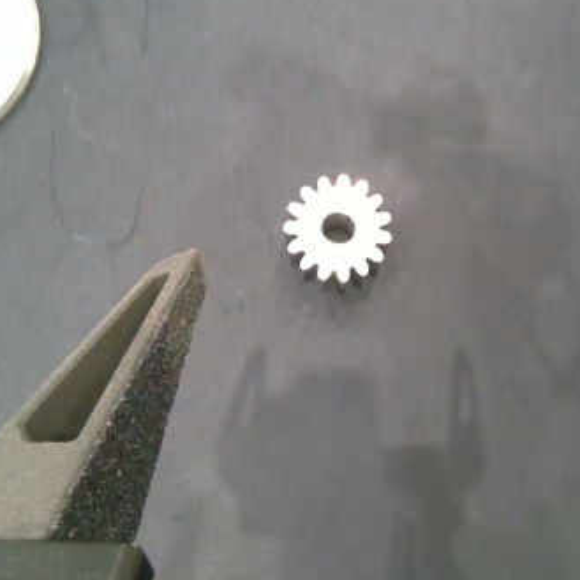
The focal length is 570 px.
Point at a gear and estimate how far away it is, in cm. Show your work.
Location: (337, 223)
Edge pixels: (306, 273), (368, 187)
Span in pixels = sqrt((368 - 306)**2 + (273 - 187)**2) = 106 px
Physical span ~ 4.9 cm
Depth = focal length * physical span / span in pixels = 570 * 4.9 / 106 = 26.3 cm
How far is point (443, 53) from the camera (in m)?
0.313
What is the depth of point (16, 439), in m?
0.076
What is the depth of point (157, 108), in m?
0.297
